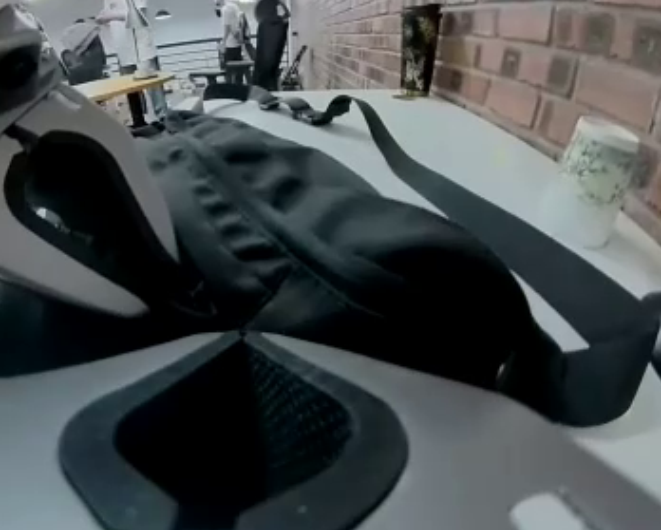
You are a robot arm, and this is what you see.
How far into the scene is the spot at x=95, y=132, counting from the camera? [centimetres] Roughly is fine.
9 centimetres.
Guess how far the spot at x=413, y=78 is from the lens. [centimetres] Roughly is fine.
55 centimetres.
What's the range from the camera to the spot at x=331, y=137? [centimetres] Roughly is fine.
35 centimetres.
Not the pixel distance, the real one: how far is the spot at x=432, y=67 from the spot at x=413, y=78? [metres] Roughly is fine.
0.05 metres.
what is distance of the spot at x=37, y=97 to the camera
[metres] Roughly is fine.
0.06 metres.
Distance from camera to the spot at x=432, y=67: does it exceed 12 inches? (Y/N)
Y.
